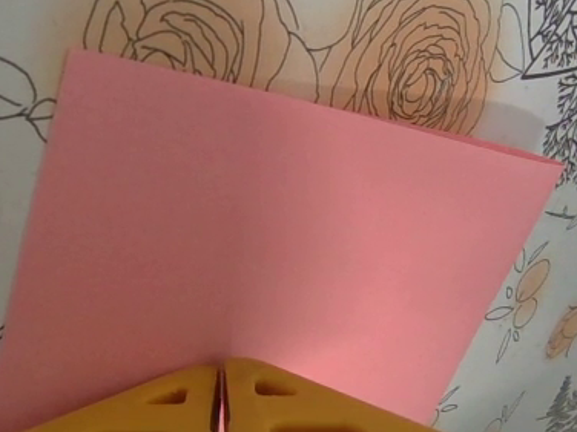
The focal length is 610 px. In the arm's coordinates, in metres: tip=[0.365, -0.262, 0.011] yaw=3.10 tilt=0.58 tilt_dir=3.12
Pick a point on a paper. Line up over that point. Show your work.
Paper: pixel (276, 229)
Going straight down, the gripper lands at: (216, 385)
Offset right in the image ≈ 0.008 m
Offset up in the image ≈ 0.028 m
Image right, in the arm's axes = (cos(yaw), sin(yaw)) = (cos(3.10), sin(3.10)) = (-0.999, 0.042)
Image up, in the arm's axes = (-sin(yaw), cos(yaw)) = (-0.042, -0.999)
Move = offset right · image right + offset up · image up = 0.008 · (-0.999, 0.042) + 0.028 · (-0.042, -0.999) = (-0.009, -0.028) m
Goal = tip + move = (0.365, -0.262) + (-0.009, -0.028) = (0.356, -0.290) m
Distance to move = √((-0.009)² + (-0.028)²) = 0.029 m
Lined up before the move (within 0.02 m)? 0.029 ≥ 0.02, so no
